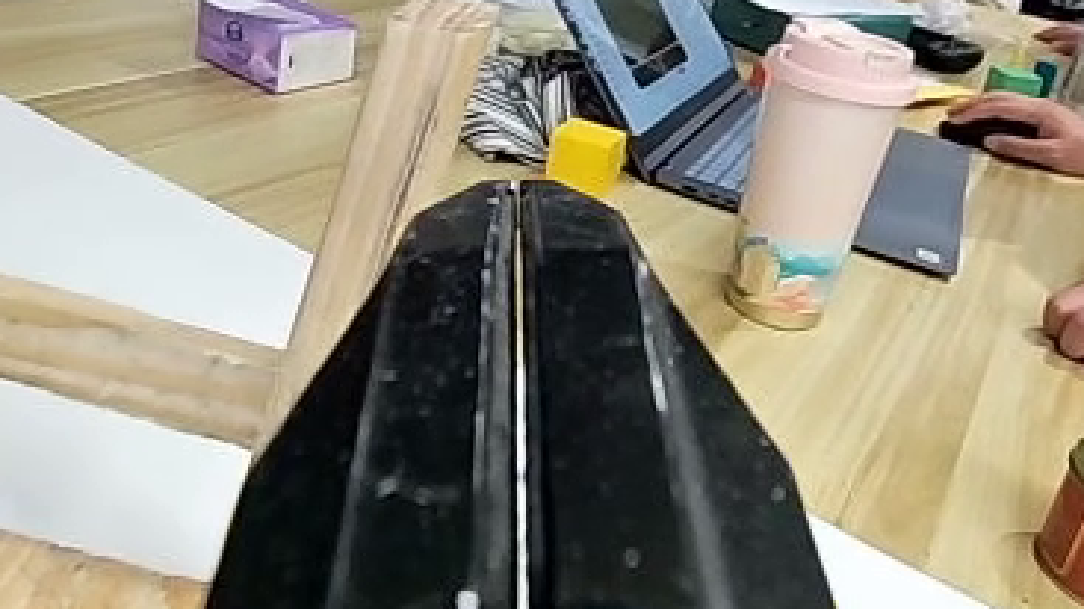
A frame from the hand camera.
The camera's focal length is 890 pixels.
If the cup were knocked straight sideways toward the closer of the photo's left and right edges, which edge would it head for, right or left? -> right
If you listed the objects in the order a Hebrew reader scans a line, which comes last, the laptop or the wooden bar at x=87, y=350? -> the wooden bar
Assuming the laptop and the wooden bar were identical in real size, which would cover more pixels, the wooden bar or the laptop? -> the wooden bar
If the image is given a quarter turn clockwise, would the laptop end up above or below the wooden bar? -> below
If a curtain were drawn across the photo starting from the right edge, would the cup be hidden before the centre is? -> yes
